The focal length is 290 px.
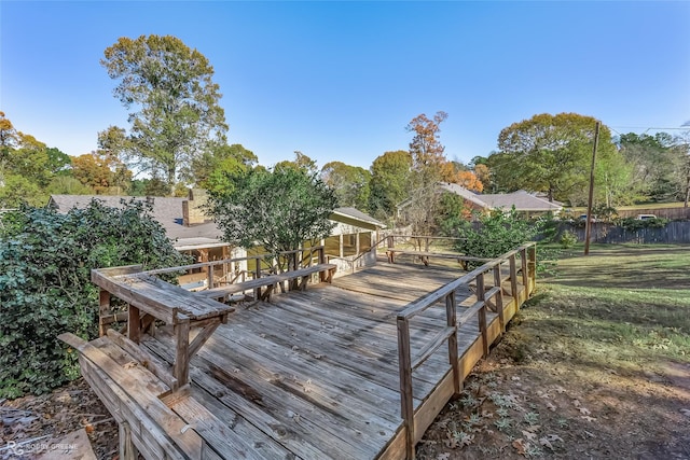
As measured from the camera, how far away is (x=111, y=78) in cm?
2395

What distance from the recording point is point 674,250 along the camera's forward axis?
13773mm

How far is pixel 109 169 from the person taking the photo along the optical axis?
105 feet

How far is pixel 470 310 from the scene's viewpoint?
3.49 meters

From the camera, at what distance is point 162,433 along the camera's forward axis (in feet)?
5.97

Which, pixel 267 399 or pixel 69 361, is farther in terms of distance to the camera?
pixel 69 361

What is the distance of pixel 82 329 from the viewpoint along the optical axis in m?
3.69

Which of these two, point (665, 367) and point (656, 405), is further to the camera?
point (665, 367)

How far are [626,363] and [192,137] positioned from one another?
30.9m

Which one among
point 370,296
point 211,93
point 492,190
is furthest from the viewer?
point 492,190

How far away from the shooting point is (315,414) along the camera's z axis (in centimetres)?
238

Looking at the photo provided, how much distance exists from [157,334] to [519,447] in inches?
172

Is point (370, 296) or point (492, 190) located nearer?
point (370, 296)

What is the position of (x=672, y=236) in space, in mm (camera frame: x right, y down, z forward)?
(19521, 386, 17141)

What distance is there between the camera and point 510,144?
3491cm

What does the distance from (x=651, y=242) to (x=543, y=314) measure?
18977 mm

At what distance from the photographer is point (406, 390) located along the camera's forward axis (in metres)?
2.26

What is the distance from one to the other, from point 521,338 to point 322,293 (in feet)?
11.8

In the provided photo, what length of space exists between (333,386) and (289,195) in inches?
225

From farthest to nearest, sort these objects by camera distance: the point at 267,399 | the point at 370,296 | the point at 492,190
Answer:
the point at 492,190
the point at 370,296
the point at 267,399

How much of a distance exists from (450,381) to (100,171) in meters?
43.4

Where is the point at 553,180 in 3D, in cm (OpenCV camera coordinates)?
(2287, -544, 3150)

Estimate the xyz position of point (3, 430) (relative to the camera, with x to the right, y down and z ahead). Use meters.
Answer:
(-3.35, 1.97, 2.82)
